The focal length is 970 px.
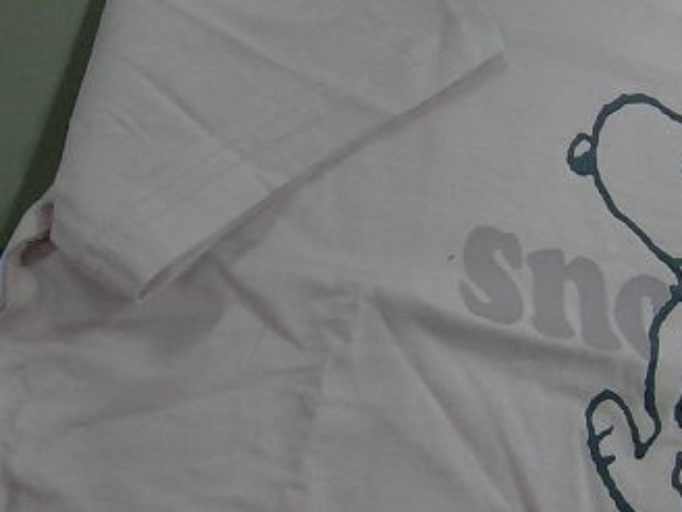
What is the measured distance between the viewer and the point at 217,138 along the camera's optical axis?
290 millimetres

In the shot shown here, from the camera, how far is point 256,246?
29.3 cm

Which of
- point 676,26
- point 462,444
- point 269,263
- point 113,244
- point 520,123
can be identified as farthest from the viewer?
point 676,26

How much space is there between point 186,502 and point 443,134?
150 mm

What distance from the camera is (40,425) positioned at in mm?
255

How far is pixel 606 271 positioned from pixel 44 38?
8.43 inches

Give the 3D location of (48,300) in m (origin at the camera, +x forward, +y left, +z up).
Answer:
(0.261, 0.080, -0.012)

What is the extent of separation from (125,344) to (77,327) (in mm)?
14

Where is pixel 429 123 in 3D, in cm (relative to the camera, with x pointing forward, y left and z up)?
(33.2, -3.0, 4.5)

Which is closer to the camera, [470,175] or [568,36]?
[470,175]

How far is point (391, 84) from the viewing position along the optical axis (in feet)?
1.07

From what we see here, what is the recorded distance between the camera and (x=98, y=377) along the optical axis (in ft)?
0.87

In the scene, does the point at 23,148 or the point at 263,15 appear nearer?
the point at 23,148

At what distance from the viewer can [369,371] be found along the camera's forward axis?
308 mm

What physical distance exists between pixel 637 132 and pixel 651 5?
5.5 cm

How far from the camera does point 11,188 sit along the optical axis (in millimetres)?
261

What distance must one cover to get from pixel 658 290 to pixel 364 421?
0.14m

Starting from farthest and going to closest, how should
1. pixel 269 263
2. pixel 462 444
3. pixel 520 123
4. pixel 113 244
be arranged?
pixel 520 123 > pixel 462 444 > pixel 269 263 > pixel 113 244

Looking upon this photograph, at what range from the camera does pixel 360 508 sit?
0.30 metres

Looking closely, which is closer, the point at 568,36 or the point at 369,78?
the point at 369,78

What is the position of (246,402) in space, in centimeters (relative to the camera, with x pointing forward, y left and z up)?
(28.6, 2.8, -4.3)

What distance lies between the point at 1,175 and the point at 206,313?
2.77 inches

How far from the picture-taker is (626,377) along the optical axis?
0.36 meters
